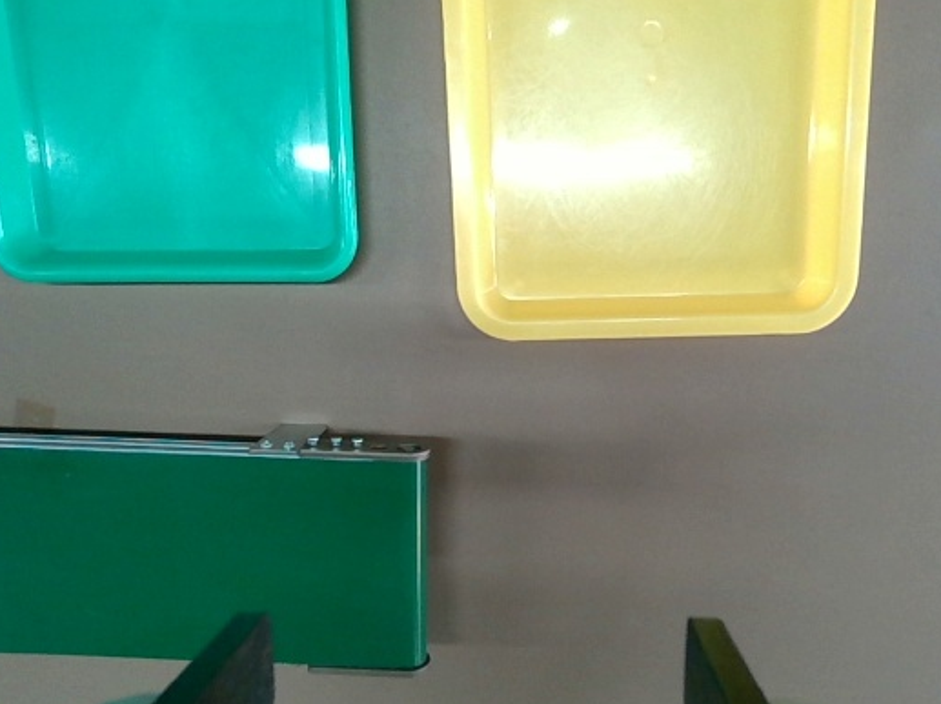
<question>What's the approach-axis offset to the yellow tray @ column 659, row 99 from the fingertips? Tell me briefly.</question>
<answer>Still 0.326 m.</answer>
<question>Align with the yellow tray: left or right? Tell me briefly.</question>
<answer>right</answer>
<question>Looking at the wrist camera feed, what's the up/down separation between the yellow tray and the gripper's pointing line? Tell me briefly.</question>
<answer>Go 0.209 m up.</answer>
